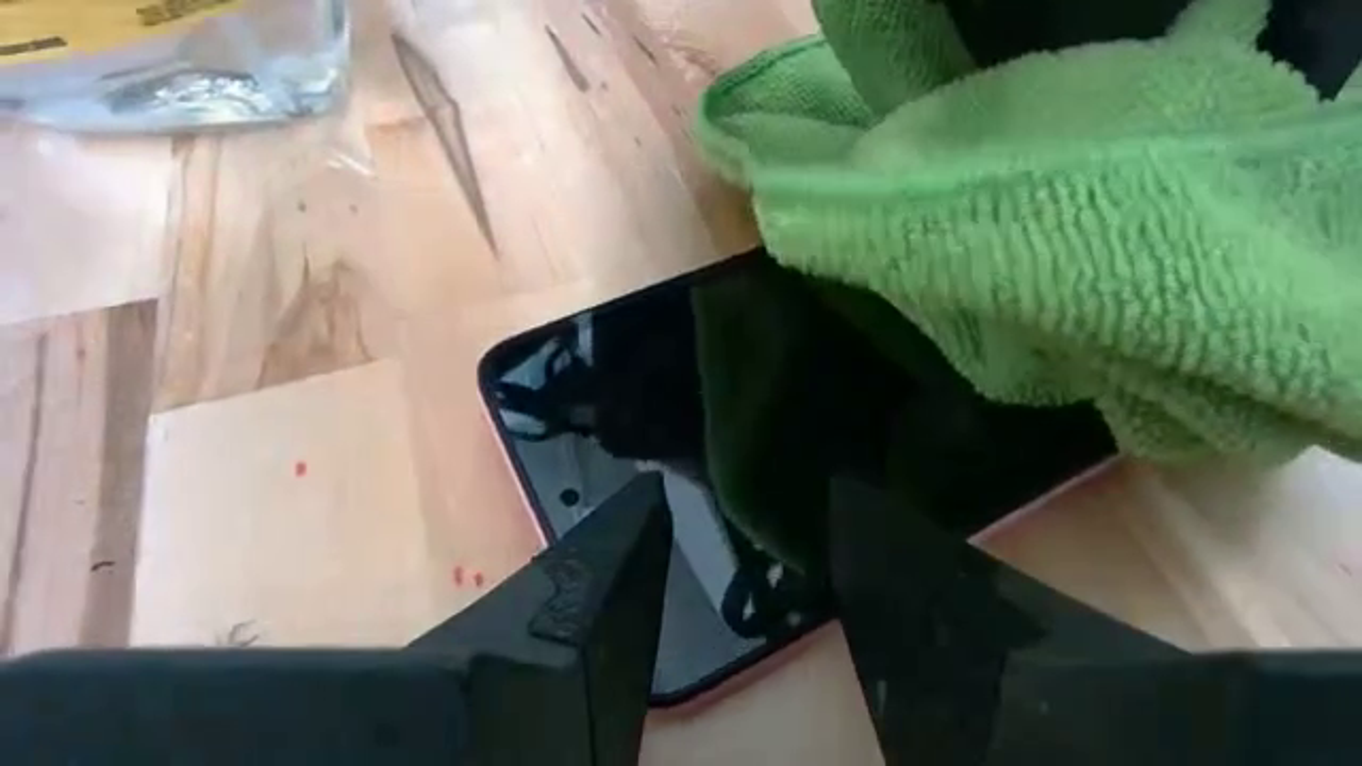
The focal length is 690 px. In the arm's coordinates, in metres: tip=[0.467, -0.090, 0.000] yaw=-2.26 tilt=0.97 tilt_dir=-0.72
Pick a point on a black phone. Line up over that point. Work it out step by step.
Black phone: at (724, 460)
Going straight down, the gripper lands at: (747, 520)
Offset right in the image: about -0.004 m
Offset up in the image: about 0.011 m
Image right, in the arm's axes = (cos(yaw), sin(yaw)) = (cos(-2.26), sin(-2.26)) = (-0.636, -0.772)
Image up, in the arm's axes = (-sin(yaw), cos(yaw)) = (0.772, -0.636)
Move = offset right * image right + offset up * image up = -0.004 * (-0.636, -0.772) + 0.011 * (0.772, -0.636) = (0.011, -0.004) m
Target = tip + move = (0.467, -0.090) + (0.011, -0.004) = (0.478, -0.094) m
Distance to move = sqrt(0.011^2 + (-0.004)^2) = 0.012 m
Lined up already (within 0.02 m)? 0.012 < 0.02, so yes
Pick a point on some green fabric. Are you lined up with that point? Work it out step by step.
Green fabric: at (1065, 235)
Going straight down, the gripper lands at: (747, 520)
Offset right in the image: about 0.033 m
Offset up in the image: about 0.015 m
Image right, in the arm's axes = (cos(yaw), sin(yaw)) = (cos(-2.26), sin(-2.26)) = (-0.636, -0.772)
Image up, in the arm's axes = (-sin(yaw), cos(yaw)) = (0.772, -0.636)
Move = offset right * image right + offset up * image up = 0.033 * (-0.636, -0.772) + 0.015 * (0.772, -0.636) = (-0.009, -0.035) m
Target = tip + move = (0.467, -0.090) + (-0.009, -0.035) = (0.458, -0.125) m
Distance to move = sqrt((-0.009)^2 + (-0.035)^2) = 0.036 m
Lined up (within 0.02 m)? 0.036 >= 0.02, so no
